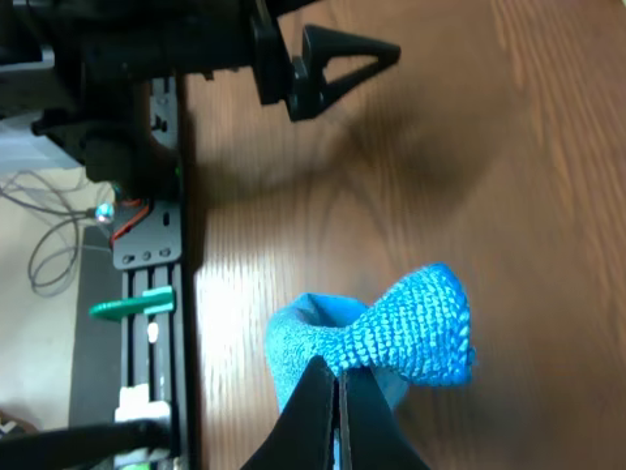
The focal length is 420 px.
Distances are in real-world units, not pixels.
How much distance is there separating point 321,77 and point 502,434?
1.062ft

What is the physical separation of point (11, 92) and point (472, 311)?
386mm

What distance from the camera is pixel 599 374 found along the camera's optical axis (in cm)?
35.8

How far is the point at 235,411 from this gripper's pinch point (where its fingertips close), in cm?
32.7

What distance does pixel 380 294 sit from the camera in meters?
0.41

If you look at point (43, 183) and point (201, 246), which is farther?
point (43, 183)

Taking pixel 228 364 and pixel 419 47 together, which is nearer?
pixel 228 364

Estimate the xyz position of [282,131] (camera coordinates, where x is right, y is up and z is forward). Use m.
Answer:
(-0.034, 0.118, 0.482)

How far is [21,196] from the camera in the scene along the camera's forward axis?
0.49m

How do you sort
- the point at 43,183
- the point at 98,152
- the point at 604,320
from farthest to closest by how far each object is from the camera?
1. the point at 43,183
2. the point at 604,320
3. the point at 98,152

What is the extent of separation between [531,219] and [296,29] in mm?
360

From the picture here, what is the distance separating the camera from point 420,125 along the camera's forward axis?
46.2 cm

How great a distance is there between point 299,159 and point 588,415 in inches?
14.35

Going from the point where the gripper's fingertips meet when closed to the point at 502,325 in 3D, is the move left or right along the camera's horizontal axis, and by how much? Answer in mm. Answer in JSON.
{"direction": "right", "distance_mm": 171}

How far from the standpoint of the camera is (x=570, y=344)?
1.212 feet

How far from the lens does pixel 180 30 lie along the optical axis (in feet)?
0.88

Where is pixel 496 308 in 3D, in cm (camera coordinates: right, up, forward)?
(17.2, -6.9, 38.8)

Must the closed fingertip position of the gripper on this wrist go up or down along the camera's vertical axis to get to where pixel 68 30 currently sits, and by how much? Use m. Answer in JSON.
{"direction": "up", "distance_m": 0.152}

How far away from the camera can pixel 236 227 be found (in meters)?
0.45

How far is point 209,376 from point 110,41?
0.29 metres

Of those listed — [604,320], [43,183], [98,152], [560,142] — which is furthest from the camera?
[43,183]

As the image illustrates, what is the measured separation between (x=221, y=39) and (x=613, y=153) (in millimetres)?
405

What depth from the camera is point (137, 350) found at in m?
0.40

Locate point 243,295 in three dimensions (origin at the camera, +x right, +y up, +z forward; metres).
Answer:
(-0.068, -0.060, 0.423)

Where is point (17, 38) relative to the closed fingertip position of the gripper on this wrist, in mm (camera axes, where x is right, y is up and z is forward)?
(-169, 144, 147)

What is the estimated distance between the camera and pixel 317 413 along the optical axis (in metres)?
0.07

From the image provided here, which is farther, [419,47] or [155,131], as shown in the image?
[419,47]
